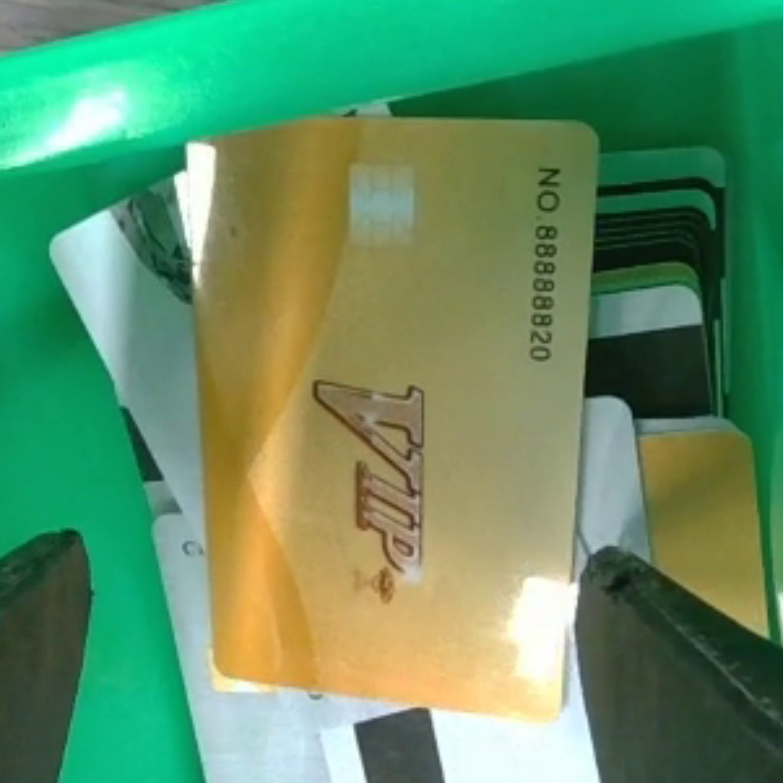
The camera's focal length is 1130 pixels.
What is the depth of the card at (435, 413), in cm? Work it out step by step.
Physical size ~ 5.2 cm
Endpoints: (201, 399), (577, 423)
Size in pixels = sqrt((577 - 201)**2 + (423 - 399)**2) = 377 px
Depth = focal length * physical size / size in pixels = 1130 * 5.2 / 377 = 15.6 cm
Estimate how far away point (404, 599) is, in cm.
16.2
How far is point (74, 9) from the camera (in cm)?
17.2
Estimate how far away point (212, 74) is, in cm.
9.2
